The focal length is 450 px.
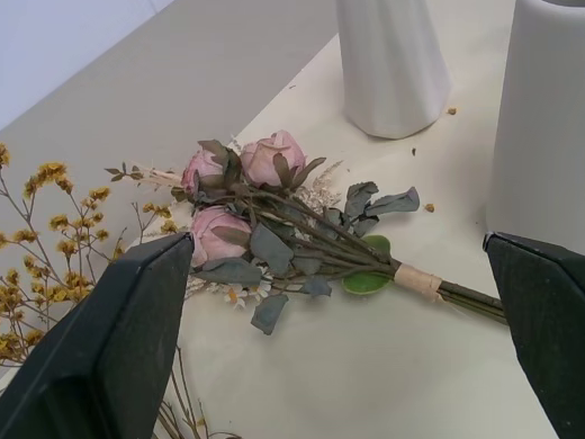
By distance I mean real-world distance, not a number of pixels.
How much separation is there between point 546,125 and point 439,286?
3.88 inches

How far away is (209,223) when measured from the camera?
0.257m

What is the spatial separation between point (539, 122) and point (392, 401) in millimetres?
145

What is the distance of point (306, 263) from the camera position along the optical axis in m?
0.258

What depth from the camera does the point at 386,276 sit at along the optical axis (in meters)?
0.253

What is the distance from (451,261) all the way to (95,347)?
0.759ft

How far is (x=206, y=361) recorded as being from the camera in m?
0.267

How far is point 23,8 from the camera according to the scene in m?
0.579

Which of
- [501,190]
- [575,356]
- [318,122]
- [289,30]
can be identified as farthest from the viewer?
[289,30]

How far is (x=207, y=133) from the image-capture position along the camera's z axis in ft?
1.416

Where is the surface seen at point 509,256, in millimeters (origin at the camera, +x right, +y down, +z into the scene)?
(46, 8, 94)

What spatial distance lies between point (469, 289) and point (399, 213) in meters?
0.080

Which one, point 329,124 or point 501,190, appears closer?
point 501,190

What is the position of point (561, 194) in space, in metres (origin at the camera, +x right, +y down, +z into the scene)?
(0.115, -0.011, 0.187)

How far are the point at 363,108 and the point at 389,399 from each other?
0.205m

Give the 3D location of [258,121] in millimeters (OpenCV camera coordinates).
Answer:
(-33, -93, 420)

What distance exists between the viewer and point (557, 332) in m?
0.076

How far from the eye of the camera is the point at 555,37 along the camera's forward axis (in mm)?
152

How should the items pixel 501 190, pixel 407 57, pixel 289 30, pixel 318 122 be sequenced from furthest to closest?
pixel 289 30
pixel 318 122
pixel 407 57
pixel 501 190

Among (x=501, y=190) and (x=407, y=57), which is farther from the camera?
(x=407, y=57)

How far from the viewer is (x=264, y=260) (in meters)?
0.256

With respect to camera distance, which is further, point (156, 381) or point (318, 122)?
point (318, 122)

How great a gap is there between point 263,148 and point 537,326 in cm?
22.0
